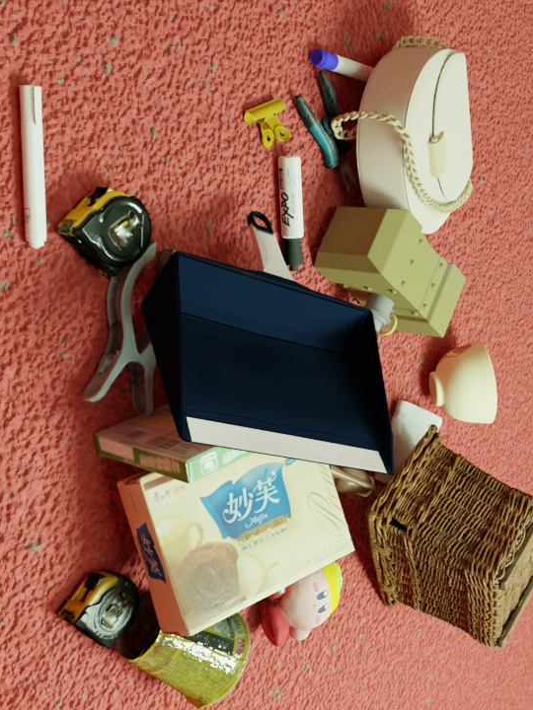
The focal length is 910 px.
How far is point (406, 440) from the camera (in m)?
1.216
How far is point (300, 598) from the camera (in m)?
1.028
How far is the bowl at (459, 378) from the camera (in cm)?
126.7
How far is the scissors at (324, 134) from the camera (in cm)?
104.0
